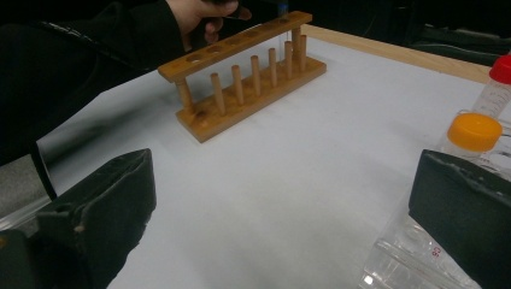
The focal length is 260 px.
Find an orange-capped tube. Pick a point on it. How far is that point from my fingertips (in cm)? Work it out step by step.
Where the fingertips would meet: pixel (275, 164), depth ≈ 11.2 cm
Orange-capped tube: pixel (474, 136), depth ≈ 13.3 cm
Ahead = object depth - fingertip depth = 13.3 - 11.2 = 2.1 cm
Right of the fingertips ≈ 10.4 cm
Down from the fingertips ≈ -1.3 cm
Total distance = √(ahead² + right² + down²) = √(2.1² + 10.4² + (-1.3)²) = 10.7 cm
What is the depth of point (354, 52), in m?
0.466
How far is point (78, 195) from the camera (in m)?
0.061
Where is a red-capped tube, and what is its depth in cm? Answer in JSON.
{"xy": [498, 75], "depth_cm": 16.9}
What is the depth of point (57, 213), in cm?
5.3
